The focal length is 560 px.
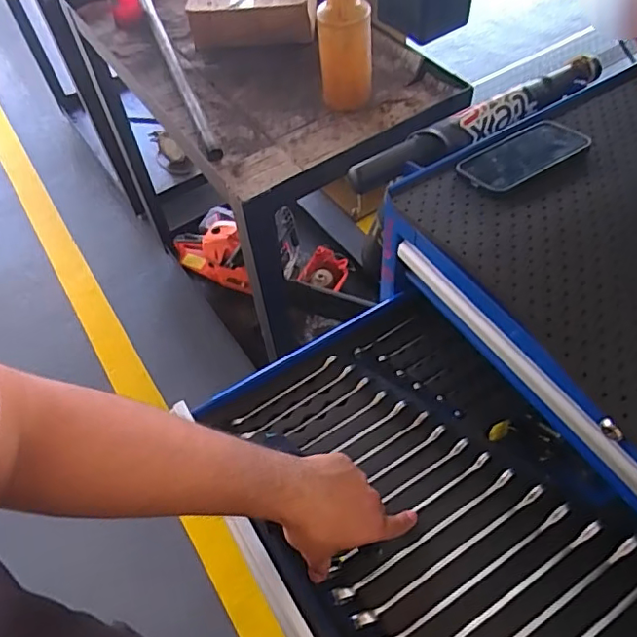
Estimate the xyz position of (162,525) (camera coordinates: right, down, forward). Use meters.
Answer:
(-0.362, 0.480, 1.294)

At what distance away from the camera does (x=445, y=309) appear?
2.127 ft

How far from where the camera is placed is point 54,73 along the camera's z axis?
2496 mm

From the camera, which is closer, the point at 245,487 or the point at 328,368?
the point at 245,487

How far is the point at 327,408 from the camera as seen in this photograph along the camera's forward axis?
2.175ft

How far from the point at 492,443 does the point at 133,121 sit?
2134mm

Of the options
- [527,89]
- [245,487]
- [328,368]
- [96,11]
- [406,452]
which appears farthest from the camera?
[96,11]

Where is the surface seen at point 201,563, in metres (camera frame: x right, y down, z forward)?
(-0.271, 0.565, 1.289)

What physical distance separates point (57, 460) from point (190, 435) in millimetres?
93

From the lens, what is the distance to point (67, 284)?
6.251 feet

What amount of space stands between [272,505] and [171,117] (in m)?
0.82

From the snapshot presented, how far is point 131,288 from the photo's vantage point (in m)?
1.92

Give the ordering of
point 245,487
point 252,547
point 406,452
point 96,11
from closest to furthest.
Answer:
1. point 245,487
2. point 252,547
3. point 406,452
4. point 96,11

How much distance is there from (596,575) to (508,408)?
0.19 meters

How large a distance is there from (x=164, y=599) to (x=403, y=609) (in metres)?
0.92

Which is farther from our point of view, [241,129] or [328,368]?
[241,129]

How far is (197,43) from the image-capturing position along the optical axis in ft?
3.75

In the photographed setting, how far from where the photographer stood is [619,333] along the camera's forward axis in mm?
507

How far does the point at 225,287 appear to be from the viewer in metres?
1.74

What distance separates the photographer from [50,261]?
1.94 meters

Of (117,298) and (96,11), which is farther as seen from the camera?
(117,298)

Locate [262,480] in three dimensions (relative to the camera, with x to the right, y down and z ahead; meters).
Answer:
(-0.045, 0.129, 0.445)

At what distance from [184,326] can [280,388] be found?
120.9 centimetres
